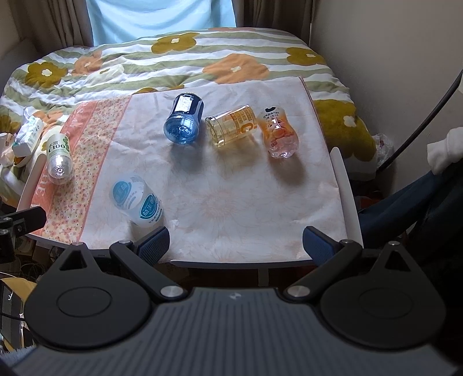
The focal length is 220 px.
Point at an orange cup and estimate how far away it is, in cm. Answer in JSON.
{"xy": [277, 135], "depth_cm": 34.0}
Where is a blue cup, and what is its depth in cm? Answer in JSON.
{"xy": [183, 123], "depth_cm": 36.0}
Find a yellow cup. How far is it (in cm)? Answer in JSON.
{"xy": [233, 125], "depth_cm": 35.7}
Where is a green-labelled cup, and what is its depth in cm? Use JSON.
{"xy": [59, 159], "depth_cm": 32.0}
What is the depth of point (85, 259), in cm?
6.5
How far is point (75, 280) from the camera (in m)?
0.051
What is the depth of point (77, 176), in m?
0.361
